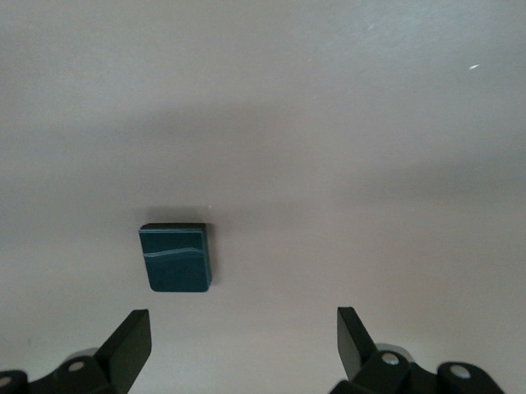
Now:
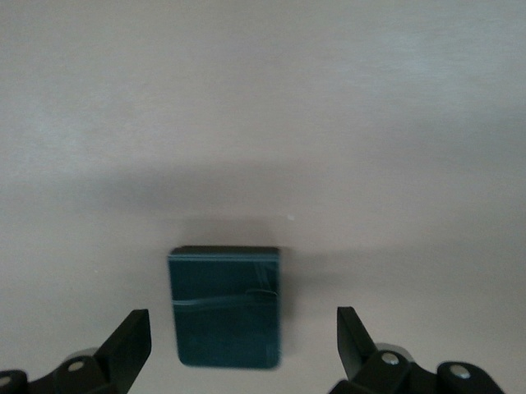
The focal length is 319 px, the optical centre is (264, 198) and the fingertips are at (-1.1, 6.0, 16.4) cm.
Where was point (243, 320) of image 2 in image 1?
[186, 265]
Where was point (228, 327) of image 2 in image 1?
[178, 269]
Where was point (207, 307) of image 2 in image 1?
[165, 258]
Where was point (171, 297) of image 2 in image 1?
[144, 253]
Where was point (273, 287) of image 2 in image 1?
[201, 247]
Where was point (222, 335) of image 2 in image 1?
[174, 273]
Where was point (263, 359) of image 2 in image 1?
[200, 286]
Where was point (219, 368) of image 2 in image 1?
[175, 292]
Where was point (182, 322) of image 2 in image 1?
[150, 267]
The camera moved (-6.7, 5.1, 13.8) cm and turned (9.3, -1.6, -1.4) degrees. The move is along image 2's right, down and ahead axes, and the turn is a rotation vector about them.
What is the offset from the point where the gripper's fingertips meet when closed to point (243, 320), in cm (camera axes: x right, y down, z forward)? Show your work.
In image 1: (186, 265)
Lens distortion: small
Without the rotation = (186, 265) rotated by (-9.3, 1.6, 1.4) degrees = (190, 319)
Shift in x = 190 - 243 = -53 px
Pixels from centre = 190 - 264 = -74 px
Depth = (focal length * move right - pixels from centre * move ahead) / shift = (319 * (-6.7) - (-74) * 13.8) / (-53) = (-2137.3 - (-1021.2)) / (-53) = -1116.1 / (-53) = 21.1 cm
Right of the camera = (x - centre x) * depth / focal length = (243 - 264) * 21.1 / 319 = -1.4 cm
Down from the camera = (y - centre y) * depth / focal length = (320 - 198) * 21.1 / 319 = 8.1 cm
Offset = (right, down, depth) - fingertips = (-1.4, 8.1, 21.1) - (-1.1, 6.0, 16.4) = (-0.3, 2.1, 4.7) cm
If I closed now, would that point be between the fingertips? no
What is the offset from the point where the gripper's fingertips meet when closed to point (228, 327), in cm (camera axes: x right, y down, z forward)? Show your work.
In image 1: (178, 269)
Lens distortion: small
Without the rotation = (178, 269) rotated by (-9.3, 1.6, 1.4) degrees = (181, 323)
Shift in x = 181 - 228 = -47 px
Pixels from centre = 181 - 264 = -83 px
Depth = (focal length * move right - pixels from centre * move ahead) / shift = (319 * (-6.7) - (-83) * 13.8) / (-47) = (-2137.3 - (-1145.4)) / (-47) = -991.9 / (-47) = 21.1 cm
Right of the camera = (x - centre x) * depth / focal length = (228 - 264) * 21.1 / 319 = -2.4 cm
Down from the camera = (y - centre y) * depth / focal length = (327 - 198) * 21.1 / 319 = 8.5 cm
Offset = (right, down, depth) - fingertips = (-2.4, 8.5, 21.1) - (-1.1, 6.0, 16.4) = (-1.3, 2.5, 4.7) cm
If I closed now, would that point be between the fingertips? no
